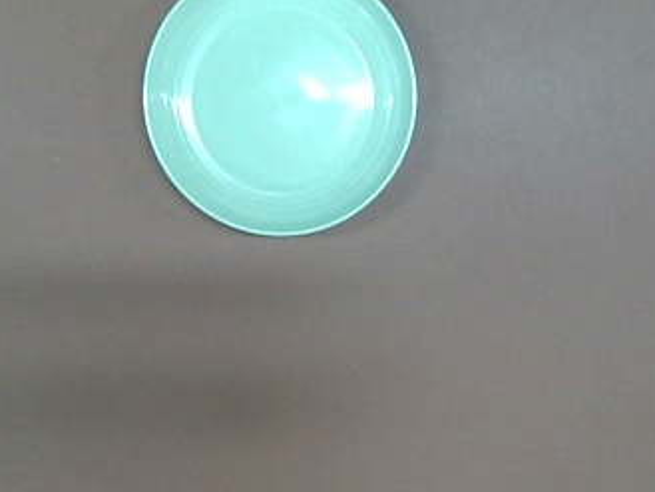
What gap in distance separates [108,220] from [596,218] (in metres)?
0.374

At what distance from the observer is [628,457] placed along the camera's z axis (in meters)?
0.601

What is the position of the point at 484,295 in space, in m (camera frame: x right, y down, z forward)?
(0.121, 0.039, 0.593)

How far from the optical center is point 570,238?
1.923ft

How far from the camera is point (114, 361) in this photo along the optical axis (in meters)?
0.611

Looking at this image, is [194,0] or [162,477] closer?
[194,0]

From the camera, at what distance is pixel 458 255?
0.591 metres

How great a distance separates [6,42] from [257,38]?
191 mm

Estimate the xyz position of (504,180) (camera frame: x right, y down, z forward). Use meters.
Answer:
(0.134, -0.049, 0.584)

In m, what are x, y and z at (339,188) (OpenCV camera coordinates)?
(0.009, -0.043, 0.580)

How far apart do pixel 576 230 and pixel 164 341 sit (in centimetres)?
33.1

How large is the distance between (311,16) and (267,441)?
0.328m

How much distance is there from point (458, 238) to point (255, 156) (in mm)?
166

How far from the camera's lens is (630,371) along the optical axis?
0.594 metres

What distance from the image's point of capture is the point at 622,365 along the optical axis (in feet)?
1.948

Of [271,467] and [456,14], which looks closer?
[456,14]

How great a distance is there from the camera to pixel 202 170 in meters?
0.584

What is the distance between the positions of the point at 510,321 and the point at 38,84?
40.4 cm

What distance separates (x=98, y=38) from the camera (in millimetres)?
588

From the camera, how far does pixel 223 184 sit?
1.922 feet

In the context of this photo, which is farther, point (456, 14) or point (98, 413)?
point (98, 413)
